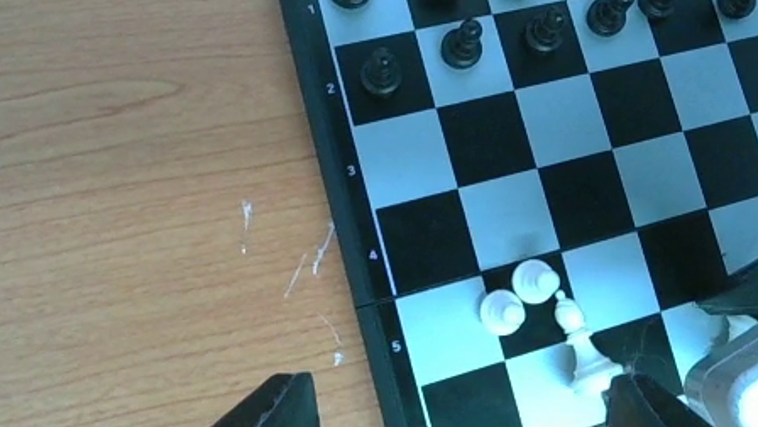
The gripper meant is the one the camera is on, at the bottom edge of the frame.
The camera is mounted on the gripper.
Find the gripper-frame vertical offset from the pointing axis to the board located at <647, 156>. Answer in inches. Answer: In the gripper's frame, the vertical correction needed to align with the board located at <647, 156> is 1.2in down.
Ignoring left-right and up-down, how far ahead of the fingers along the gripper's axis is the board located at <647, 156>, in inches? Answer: The forward distance from the fingertips along the approach axis to the board located at <647, 156> is 6.6in.
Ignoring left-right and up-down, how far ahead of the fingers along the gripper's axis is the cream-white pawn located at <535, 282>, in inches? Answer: The forward distance from the fingertips along the approach axis to the cream-white pawn located at <535, 282> is 5.1in.
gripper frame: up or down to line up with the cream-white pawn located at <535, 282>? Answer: In the gripper frame, the vertical direction toward the cream-white pawn located at <535, 282> is down.
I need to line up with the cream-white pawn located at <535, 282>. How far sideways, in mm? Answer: Centering the tool tip on the cream-white pawn located at <535, 282> calls for a sideways translation of 26mm to the right.
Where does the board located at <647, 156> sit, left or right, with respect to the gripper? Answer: With the gripper as reference, the board located at <647, 156> sits to the right.
